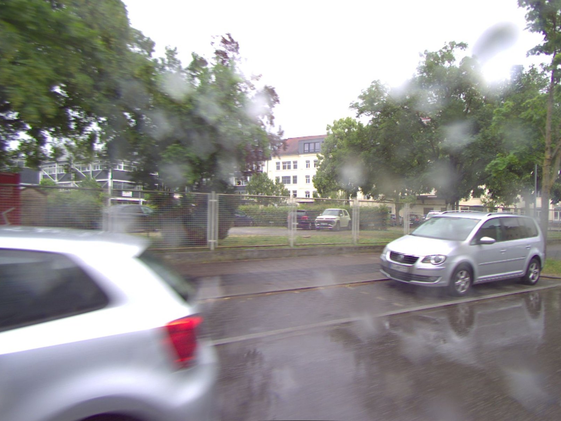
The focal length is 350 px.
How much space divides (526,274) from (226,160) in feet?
27.1

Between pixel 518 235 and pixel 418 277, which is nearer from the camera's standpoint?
pixel 418 277

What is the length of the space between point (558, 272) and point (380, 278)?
18.0ft

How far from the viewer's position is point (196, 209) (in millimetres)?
11539

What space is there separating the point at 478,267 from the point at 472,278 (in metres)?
0.27

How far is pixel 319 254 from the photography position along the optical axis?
1104cm

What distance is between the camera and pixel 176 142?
32.2 ft

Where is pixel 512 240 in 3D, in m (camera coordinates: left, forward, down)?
(-5.16, 7.38, 0.63)

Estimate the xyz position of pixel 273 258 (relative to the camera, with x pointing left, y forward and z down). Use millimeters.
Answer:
(193, 10185, 1346)

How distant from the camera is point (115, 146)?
10.8 meters

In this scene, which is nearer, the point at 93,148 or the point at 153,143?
the point at 153,143

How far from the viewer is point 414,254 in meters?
6.73

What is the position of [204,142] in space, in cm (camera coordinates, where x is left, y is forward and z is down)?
(223, 1035, -192)

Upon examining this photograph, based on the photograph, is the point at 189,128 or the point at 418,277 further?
the point at 189,128

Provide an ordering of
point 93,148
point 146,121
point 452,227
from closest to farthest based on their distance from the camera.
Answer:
point 452,227
point 146,121
point 93,148

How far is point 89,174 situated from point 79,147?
55.4 metres

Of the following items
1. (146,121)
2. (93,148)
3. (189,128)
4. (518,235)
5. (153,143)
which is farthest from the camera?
(93,148)

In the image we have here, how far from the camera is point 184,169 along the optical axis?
29.8 ft

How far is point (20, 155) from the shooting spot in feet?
49.3

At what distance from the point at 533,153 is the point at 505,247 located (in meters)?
5.74

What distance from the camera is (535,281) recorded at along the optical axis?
7.66 m

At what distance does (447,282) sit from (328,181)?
106 ft

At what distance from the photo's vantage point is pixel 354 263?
9.47 meters
